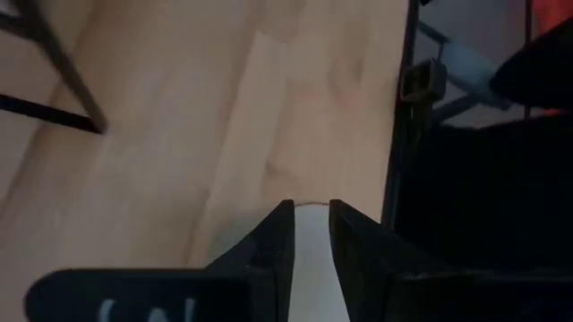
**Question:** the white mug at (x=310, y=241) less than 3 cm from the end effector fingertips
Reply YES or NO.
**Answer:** NO

